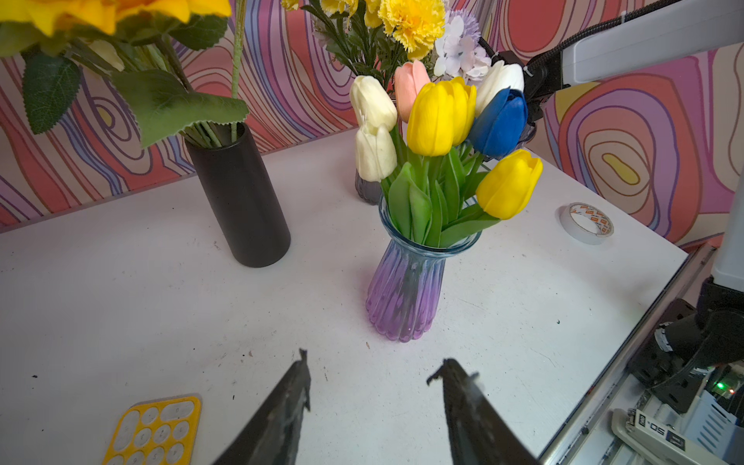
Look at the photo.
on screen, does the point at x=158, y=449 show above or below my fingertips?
below
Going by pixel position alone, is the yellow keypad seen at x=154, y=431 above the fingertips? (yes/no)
no
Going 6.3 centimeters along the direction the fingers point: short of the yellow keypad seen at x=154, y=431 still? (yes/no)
yes
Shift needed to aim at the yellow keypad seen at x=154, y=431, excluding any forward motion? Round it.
25 centimeters to the left; 24 centimeters down
